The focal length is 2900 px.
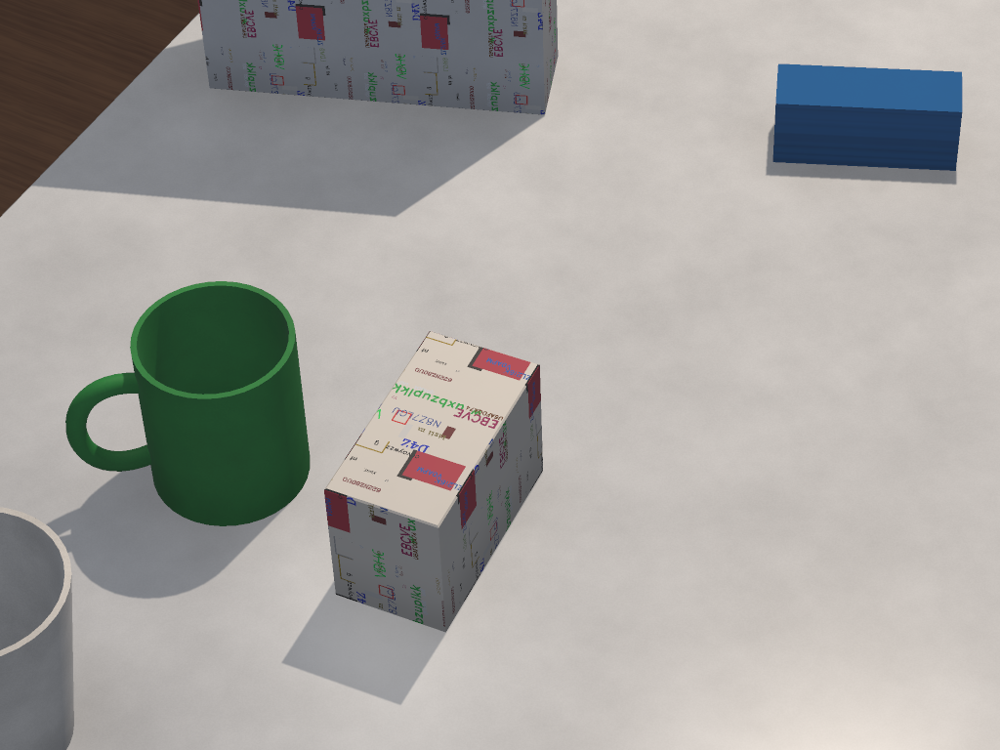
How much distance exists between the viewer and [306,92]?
1.615 metres

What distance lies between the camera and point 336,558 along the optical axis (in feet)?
4.417

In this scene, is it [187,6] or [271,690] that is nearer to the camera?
[271,690]

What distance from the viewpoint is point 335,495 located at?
1.313m

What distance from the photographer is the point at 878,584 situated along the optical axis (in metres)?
1.362

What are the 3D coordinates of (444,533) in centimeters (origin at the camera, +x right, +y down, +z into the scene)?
(-2.5, 7.1, 130.6)

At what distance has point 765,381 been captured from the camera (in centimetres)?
145.5

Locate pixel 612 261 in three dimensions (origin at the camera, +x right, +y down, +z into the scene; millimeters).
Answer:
(59, -60, 1519)

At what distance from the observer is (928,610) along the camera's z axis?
135.0 cm

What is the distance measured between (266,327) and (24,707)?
0.783 ft

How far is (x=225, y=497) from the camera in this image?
138.5 centimetres

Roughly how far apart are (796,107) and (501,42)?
163mm

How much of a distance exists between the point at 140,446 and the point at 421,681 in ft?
0.678

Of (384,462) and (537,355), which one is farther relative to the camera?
(537,355)

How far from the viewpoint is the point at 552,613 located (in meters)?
1.356

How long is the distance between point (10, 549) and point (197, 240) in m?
0.301

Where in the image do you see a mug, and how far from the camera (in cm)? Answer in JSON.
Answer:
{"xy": [212, 435], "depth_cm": 135.3}

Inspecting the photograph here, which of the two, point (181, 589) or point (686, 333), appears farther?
point (686, 333)
